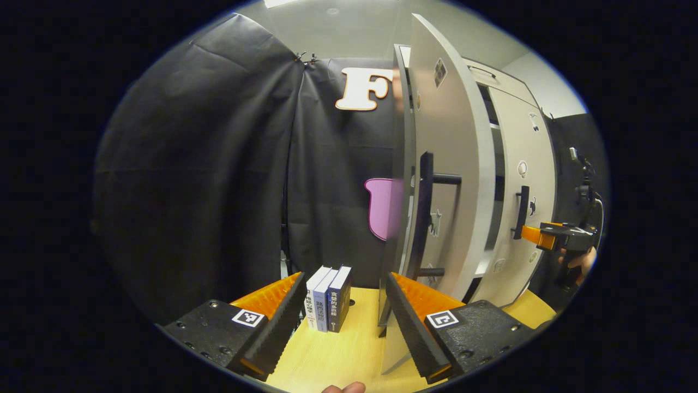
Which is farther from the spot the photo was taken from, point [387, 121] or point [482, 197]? point [387, 121]
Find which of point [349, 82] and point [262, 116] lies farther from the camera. point [349, 82]
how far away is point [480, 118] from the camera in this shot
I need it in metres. around 0.093m
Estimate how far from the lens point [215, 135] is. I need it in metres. around 0.340m
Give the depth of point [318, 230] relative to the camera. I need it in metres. around 0.699m
